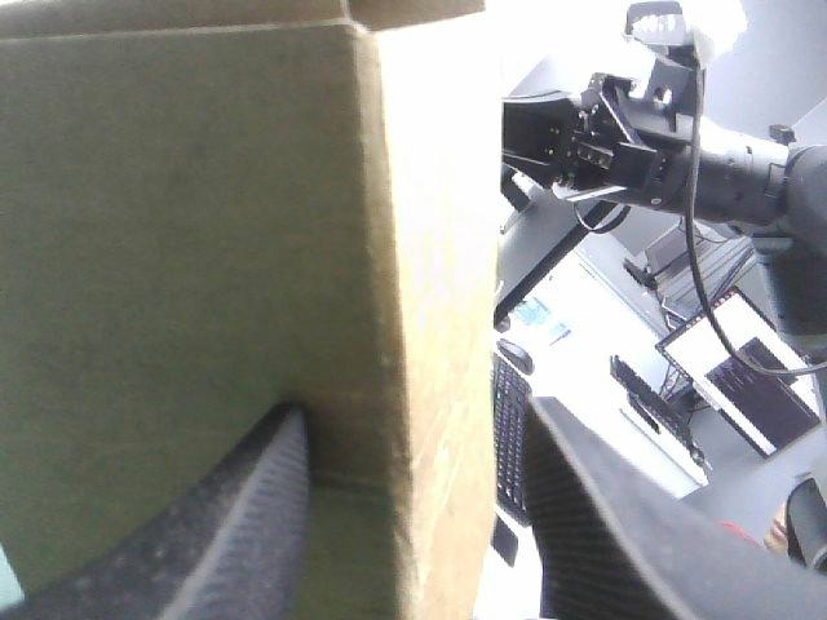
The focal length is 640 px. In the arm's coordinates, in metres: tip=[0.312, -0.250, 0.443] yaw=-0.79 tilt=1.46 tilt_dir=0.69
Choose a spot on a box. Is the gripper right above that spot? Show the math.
Box: at (248, 190)
Going straight down, the gripper lands at: (390, 471)
Offset right in the image ~ -0.052 m
Offset up in the image ~ 0.006 m
Image right, in the arm's axes = (cos(yaw), sin(yaw)) = (cos(-0.79), sin(-0.79)) = (0.704, -0.710)
Image up, in the arm's axes = (-sin(yaw), cos(yaw)) = (0.710, 0.704)
Move = offset right * image right + offset up * image up = -0.052 * (0.704, -0.710) + 0.006 * (0.710, 0.704) = (-0.032, 0.041) m
Goal = tip + move = (0.312, -0.250) + (-0.032, 0.041) = (0.280, -0.209) m
Length of the move = sqrt((-0.032)**2 + 0.041**2) = 0.052 m
Lined up (within 0.02 m)? 0.052 >= 0.02, so no
